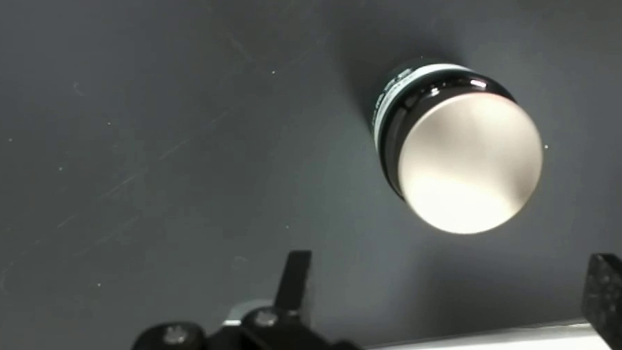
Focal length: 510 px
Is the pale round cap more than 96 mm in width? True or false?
False.
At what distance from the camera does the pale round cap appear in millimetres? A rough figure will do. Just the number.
186
